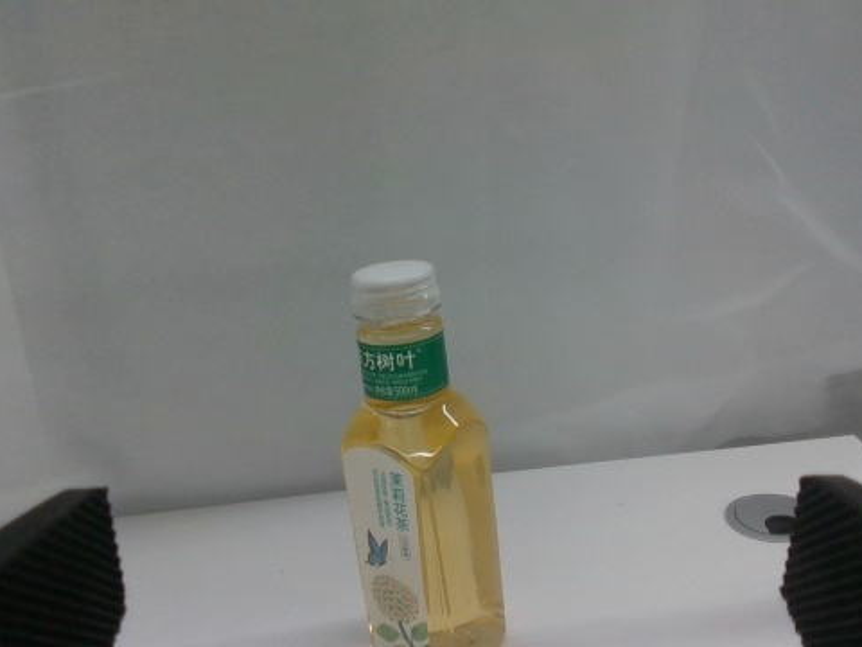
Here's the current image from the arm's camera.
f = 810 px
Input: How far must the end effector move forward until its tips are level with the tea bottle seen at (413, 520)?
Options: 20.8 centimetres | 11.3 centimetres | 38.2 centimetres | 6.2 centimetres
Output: 20.8 centimetres
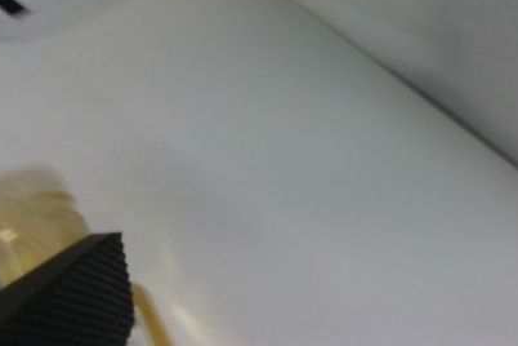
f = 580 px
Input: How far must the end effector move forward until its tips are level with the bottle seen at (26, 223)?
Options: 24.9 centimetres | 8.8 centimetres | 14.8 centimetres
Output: 14.8 centimetres
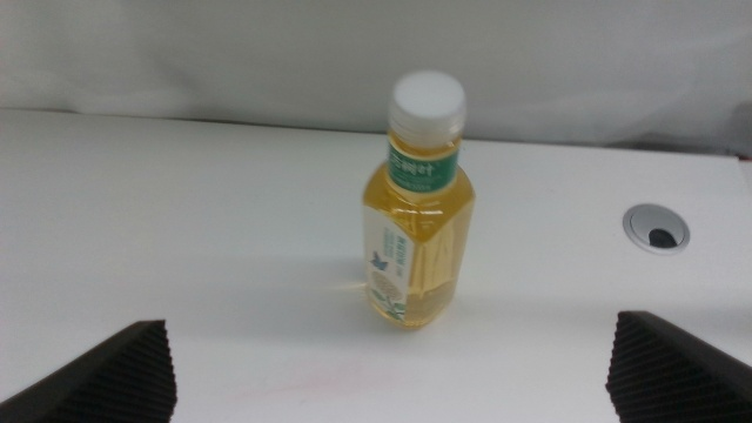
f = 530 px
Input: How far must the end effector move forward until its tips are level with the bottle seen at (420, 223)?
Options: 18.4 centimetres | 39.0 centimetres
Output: 18.4 centimetres
